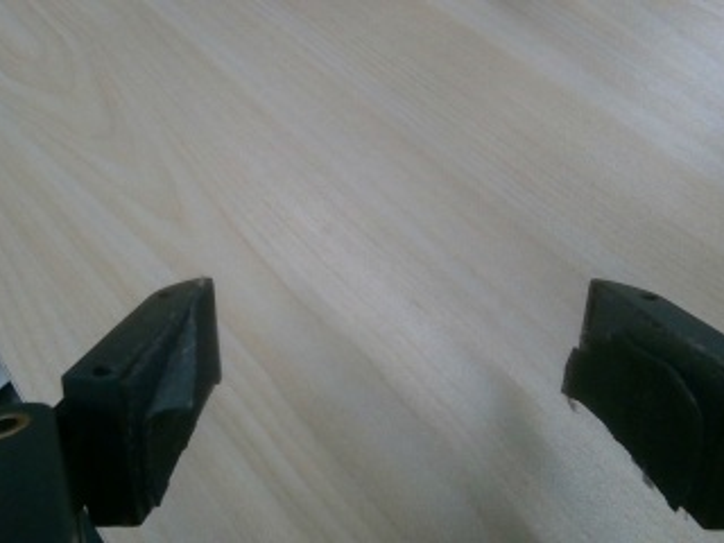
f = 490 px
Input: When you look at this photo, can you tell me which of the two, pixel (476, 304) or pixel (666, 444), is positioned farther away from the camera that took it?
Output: pixel (476, 304)
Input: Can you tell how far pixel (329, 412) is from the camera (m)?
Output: 0.127
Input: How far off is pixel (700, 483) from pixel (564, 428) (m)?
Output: 0.054
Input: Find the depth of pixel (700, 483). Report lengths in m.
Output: 0.069
